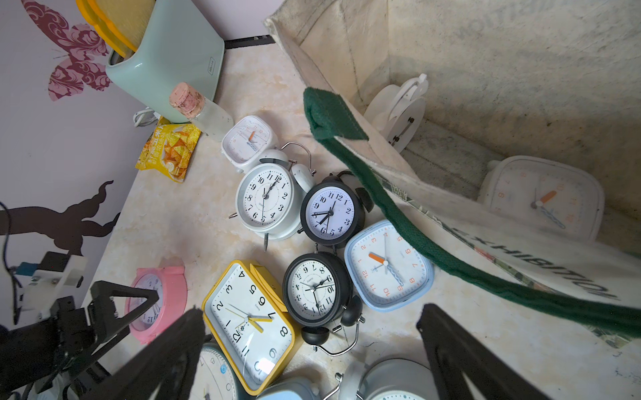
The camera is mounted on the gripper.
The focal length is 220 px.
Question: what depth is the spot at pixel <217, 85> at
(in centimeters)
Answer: 55.2 cm

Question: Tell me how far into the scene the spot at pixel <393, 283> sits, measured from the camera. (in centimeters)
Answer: 27.2 cm

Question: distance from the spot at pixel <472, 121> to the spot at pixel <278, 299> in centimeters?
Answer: 33.5 cm

